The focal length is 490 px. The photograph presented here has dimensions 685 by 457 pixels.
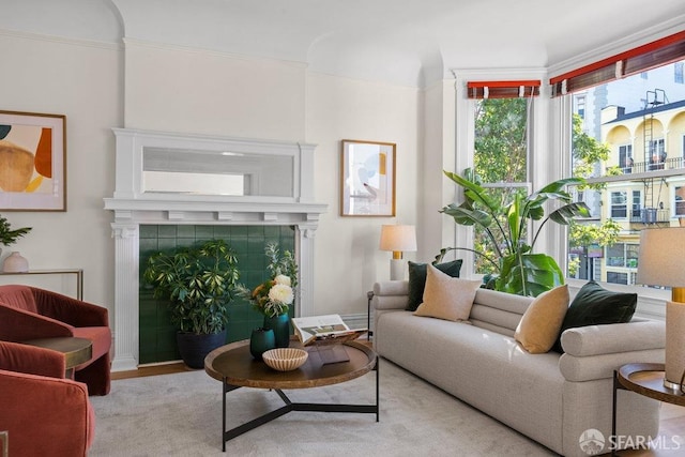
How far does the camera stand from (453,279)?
13.2 ft

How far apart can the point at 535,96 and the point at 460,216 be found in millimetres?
1513

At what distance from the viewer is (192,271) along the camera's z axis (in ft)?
13.8

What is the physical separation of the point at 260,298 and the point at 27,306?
67.0 inches

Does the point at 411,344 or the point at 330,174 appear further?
the point at 330,174

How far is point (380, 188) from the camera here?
209 inches

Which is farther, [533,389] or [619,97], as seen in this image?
[619,97]

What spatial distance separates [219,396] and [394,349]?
1.42 meters

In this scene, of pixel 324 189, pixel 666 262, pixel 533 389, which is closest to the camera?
pixel 666 262

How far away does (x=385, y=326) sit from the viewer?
417cm

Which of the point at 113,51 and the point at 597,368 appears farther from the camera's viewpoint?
the point at 113,51

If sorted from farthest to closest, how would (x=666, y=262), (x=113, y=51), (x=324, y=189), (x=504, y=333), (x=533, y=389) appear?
1. (x=324, y=189)
2. (x=113, y=51)
3. (x=504, y=333)
4. (x=533, y=389)
5. (x=666, y=262)

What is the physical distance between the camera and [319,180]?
504cm

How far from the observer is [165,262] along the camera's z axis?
4094mm

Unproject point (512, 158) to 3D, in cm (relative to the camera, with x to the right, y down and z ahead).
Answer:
(178, -73, 518)

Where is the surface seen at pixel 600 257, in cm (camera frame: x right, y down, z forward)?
(243, 27, 464)

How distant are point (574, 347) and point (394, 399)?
4.25ft

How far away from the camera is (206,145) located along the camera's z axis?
436cm

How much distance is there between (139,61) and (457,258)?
3.57 metres

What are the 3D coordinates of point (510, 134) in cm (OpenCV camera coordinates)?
(176, -99, 519)

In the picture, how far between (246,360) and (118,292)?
1.75m

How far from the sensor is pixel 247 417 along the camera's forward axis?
298cm

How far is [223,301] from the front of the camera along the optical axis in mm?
4203
